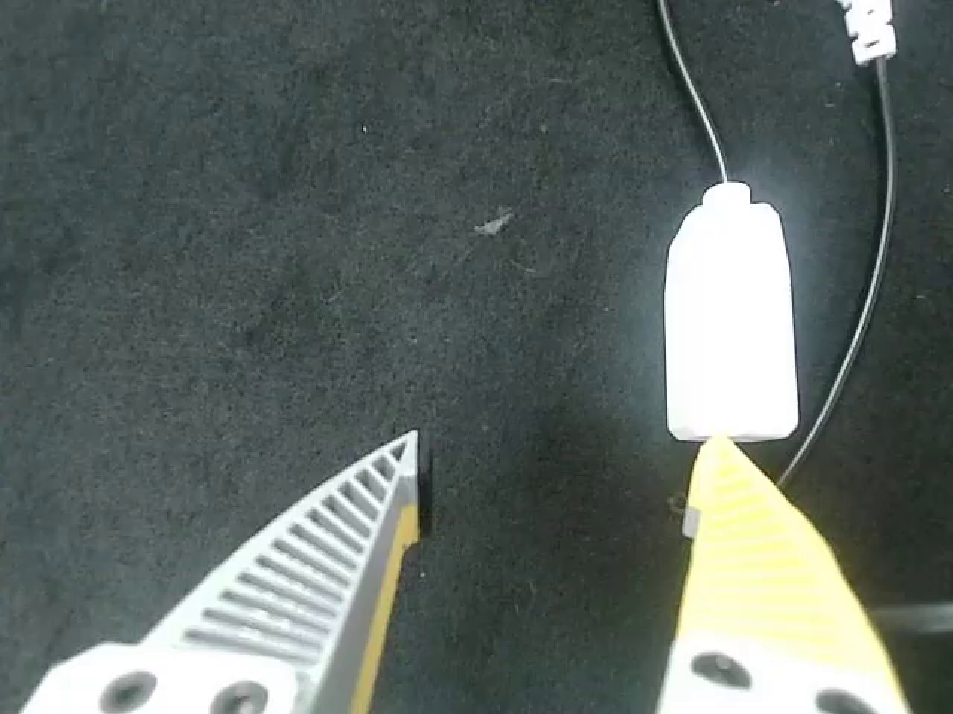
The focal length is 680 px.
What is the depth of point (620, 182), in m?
0.165
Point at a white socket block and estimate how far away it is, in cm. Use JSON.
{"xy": [730, 313], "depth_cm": 13.4}
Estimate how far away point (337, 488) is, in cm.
10.7
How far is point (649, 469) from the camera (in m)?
0.158
